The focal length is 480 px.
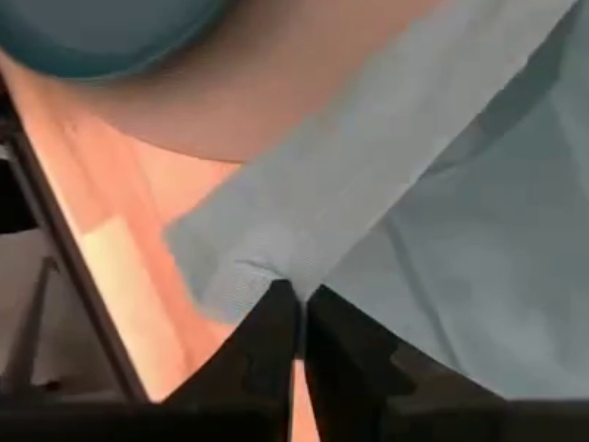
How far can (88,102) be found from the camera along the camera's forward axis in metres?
0.28

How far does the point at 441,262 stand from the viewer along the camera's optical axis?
237 millimetres

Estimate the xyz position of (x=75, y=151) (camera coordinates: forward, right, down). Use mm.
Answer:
(281, -135, -43)

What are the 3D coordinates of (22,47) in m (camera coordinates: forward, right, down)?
(0.262, -0.159, -0.101)

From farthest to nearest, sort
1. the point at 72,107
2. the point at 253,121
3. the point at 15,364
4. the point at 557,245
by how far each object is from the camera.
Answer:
the point at 15,364 > the point at 72,107 > the point at 253,121 > the point at 557,245

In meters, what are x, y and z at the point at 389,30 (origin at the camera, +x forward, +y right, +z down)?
(0.240, 0.046, -0.095)

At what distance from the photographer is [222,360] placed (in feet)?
0.22

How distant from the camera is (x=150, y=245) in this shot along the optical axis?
0.27m

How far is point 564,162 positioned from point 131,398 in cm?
25.9

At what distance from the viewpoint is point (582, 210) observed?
0.735 ft

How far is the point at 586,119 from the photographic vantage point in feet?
0.73

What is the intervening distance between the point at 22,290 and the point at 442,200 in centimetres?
119.6

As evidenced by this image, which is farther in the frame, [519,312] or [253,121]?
[253,121]

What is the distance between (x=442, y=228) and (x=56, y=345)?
1184 mm

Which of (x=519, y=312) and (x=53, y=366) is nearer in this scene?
(x=519, y=312)

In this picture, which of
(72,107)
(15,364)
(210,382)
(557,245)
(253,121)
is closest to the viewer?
(210,382)

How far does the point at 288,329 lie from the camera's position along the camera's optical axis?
79 mm

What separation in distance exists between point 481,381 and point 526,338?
0.03 meters

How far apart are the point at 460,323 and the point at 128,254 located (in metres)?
0.18

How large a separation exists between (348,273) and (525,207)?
8.7 centimetres

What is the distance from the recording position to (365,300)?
246 mm

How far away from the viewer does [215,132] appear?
0.26 m

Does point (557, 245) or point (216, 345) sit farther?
point (216, 345)
